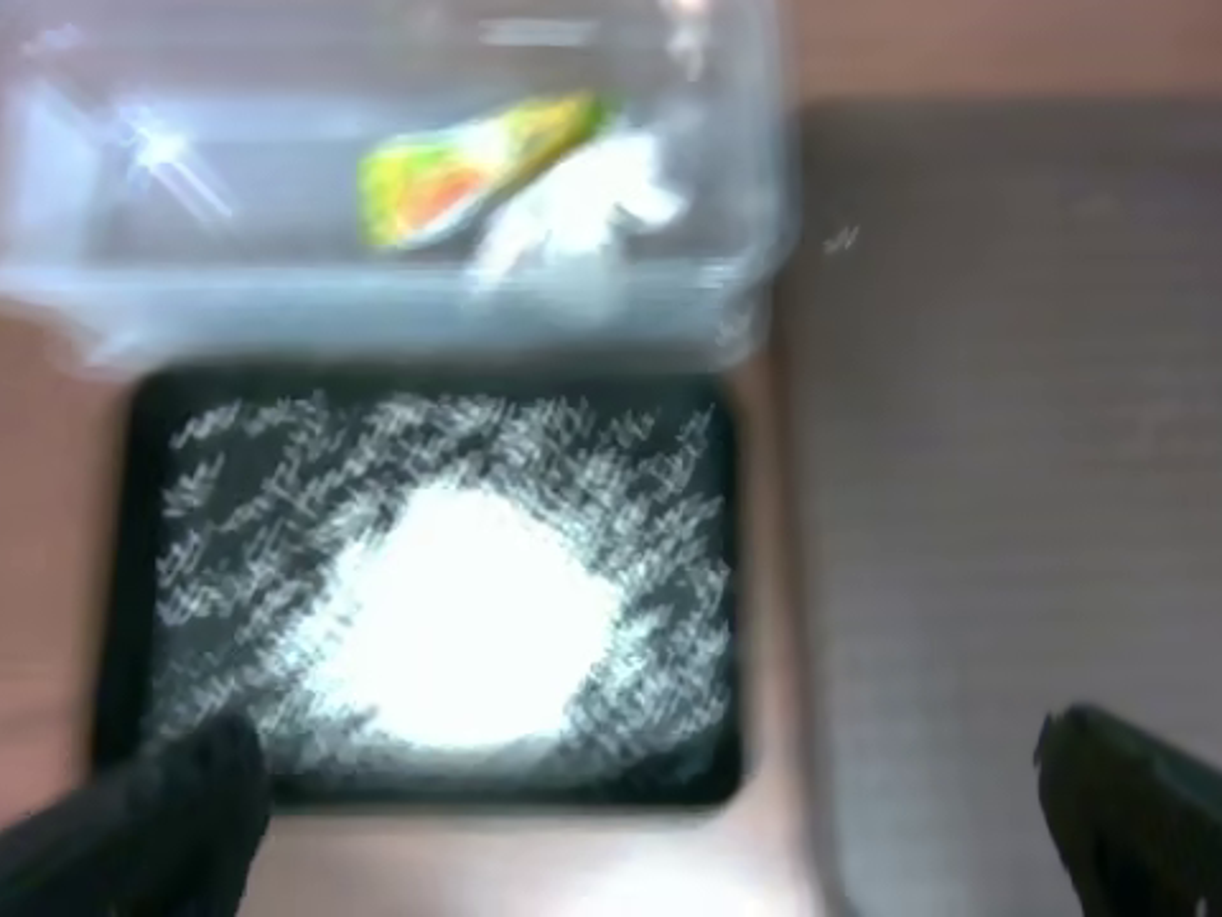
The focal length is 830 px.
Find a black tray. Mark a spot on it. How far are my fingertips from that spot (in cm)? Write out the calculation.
Where the fingertips would meet: pixel (640, 752), depth ≈ 9.5 cm
Black tray: pixel (543, 482), depth ≈ 38.8 cm
Ahead = object depth − fingertip depth = 38.8 − 9.5 = 29.3 cm
Right of the fingertips ≈ -4.8 cm
Down from the fingertips ≈ -2.3 cm
Total distance = √(ahead² + right² + down²) = √(29.3² + (-4.8)² + (-2.3)²) = 29.8 cm
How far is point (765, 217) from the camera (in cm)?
31.1
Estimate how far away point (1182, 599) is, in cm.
38.4
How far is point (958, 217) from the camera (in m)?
0.419
